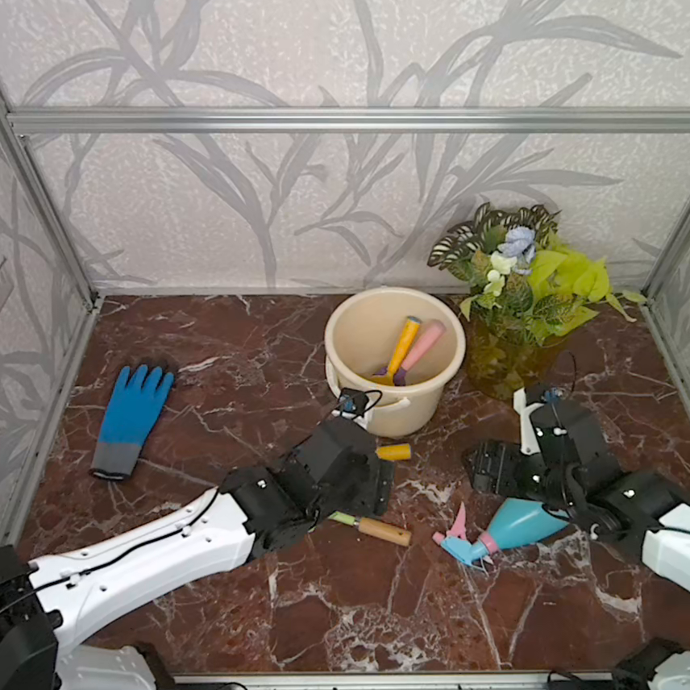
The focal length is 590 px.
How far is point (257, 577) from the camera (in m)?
0.863
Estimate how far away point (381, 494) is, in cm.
72.3
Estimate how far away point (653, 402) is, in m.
1.064
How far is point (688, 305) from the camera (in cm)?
117.1
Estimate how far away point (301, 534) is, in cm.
59.4
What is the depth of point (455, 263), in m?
0.993
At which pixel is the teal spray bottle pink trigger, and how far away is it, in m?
(519, 521), 0.856 m
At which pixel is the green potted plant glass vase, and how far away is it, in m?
(527, 289), 0.938 m
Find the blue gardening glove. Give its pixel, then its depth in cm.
(134, 405), 104.5 cm
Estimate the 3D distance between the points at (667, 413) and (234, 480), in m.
0.830
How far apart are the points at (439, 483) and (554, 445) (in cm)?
37.3
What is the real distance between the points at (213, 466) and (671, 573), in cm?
67.8
